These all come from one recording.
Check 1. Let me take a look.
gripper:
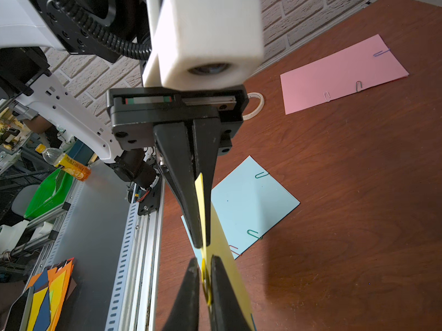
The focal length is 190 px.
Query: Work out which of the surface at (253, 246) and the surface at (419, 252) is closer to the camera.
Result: surface at (419, 252)
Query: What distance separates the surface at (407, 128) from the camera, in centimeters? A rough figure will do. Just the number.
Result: 32
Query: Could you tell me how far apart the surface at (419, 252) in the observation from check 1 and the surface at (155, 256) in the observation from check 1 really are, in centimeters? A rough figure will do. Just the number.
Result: 42
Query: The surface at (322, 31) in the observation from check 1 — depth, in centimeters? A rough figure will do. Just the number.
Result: 58
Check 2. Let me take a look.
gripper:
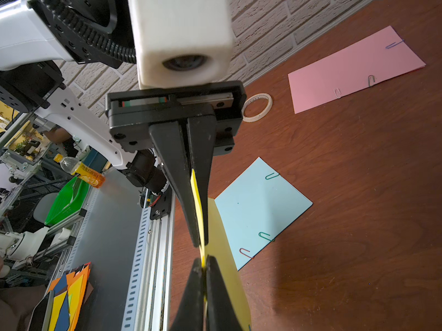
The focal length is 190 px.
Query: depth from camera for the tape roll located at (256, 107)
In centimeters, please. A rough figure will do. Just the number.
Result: 51
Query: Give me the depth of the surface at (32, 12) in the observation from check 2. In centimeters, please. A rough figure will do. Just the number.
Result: 16
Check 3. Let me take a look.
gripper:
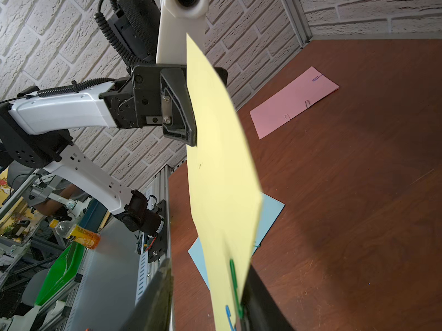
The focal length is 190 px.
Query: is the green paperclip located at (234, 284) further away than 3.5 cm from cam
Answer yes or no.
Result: yes
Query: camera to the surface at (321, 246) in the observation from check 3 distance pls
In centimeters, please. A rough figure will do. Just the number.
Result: 29
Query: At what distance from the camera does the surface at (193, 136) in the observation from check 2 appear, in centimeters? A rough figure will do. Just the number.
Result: 13
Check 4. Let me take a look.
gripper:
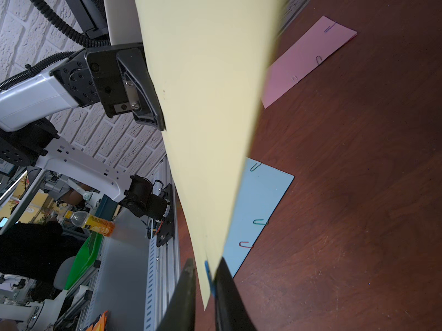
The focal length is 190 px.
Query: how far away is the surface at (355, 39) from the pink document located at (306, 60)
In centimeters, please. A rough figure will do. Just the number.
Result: 9
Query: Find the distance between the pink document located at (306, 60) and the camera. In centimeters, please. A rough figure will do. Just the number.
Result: 44
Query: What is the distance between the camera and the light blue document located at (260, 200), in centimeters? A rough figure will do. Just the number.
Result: 35
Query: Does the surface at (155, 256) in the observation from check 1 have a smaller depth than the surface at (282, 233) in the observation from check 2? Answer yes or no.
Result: no
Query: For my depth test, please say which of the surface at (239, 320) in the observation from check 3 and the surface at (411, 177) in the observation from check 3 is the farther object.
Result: surface at (411, 177) in the observation from check 3
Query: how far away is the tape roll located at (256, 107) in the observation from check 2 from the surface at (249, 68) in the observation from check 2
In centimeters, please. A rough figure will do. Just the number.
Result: 22
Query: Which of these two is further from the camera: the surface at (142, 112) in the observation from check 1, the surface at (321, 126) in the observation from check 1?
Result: surface at (321, 126) in the observation from check 1
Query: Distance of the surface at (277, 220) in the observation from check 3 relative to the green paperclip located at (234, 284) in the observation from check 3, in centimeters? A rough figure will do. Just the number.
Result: 31
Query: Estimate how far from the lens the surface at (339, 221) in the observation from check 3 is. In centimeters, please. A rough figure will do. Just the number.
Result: 30
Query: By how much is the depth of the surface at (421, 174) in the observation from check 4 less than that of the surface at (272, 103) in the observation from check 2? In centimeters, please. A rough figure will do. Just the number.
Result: 27
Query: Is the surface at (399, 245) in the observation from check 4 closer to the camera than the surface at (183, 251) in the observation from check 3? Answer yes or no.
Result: yes
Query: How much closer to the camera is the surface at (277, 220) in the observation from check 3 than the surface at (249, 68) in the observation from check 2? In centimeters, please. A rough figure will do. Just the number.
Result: 29
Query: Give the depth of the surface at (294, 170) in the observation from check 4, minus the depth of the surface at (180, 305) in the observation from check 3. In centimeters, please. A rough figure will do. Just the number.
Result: -5
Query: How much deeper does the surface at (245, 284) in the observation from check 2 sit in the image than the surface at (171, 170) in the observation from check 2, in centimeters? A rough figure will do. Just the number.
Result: 18
